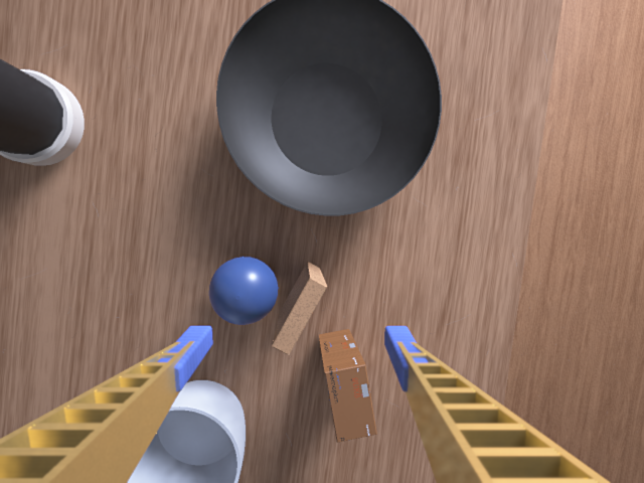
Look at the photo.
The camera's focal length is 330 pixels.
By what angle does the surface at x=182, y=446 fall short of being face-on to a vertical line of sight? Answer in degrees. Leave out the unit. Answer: 0
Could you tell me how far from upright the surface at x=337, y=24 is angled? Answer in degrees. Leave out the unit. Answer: 47
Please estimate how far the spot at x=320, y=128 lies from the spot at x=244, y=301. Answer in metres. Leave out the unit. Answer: 0.20
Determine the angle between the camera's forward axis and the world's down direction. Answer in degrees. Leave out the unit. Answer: 4
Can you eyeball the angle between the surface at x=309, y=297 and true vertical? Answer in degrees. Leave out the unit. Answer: 90
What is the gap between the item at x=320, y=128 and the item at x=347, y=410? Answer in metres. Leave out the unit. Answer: 0.13
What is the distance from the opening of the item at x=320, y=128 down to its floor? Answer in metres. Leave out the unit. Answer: 0.05
